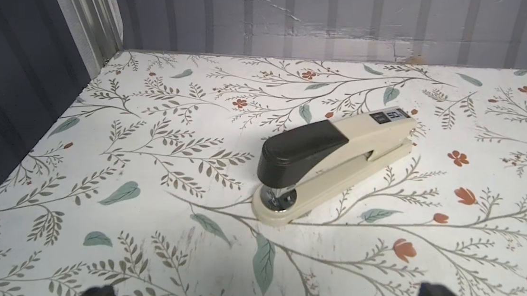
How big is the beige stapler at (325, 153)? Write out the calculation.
True span ~ 14.4 cm
Endpoints: (253, 194), (402, 110)
Apparent span = sqrt((402 - 253)**2 + (194 - 110)**2) = 171 px
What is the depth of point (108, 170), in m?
0.288
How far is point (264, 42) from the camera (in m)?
0.458
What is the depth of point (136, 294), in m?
0.210
